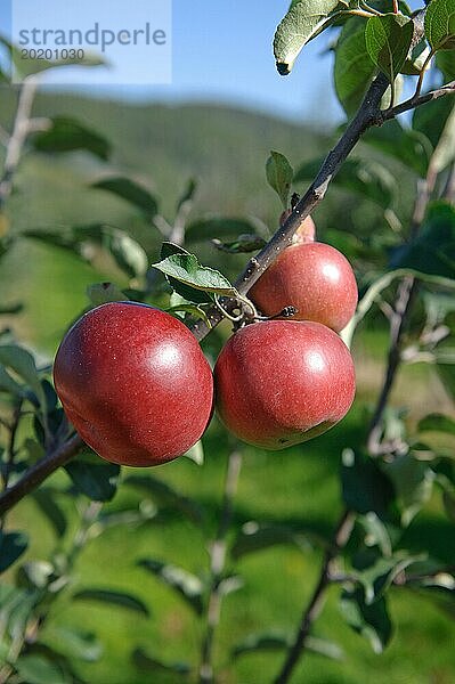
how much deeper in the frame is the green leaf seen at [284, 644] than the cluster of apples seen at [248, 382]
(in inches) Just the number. 14.9
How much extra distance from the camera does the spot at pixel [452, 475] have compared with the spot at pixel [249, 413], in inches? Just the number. 9.3
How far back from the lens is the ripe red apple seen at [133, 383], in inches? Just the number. 22.5
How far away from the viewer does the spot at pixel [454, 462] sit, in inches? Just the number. 32.5
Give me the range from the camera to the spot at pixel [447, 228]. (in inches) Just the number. 28.9
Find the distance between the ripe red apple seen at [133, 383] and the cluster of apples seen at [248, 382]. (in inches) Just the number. 2.1
